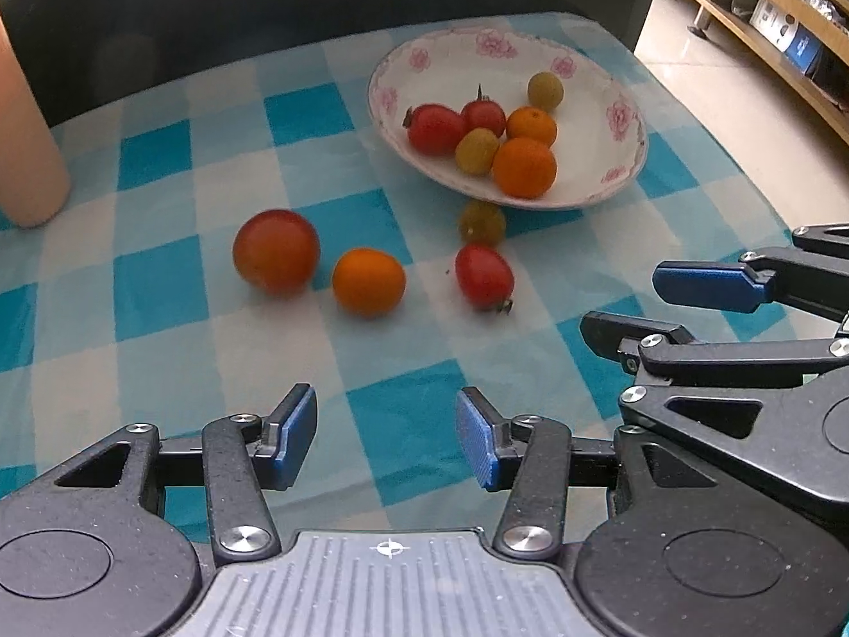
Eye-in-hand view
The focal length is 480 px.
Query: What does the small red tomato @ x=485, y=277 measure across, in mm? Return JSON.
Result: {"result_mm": 30}
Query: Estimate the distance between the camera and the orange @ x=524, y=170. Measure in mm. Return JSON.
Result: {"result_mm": 256}
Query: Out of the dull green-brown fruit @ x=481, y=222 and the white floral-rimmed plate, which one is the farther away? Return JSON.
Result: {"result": "white floral-rimmed plate"}
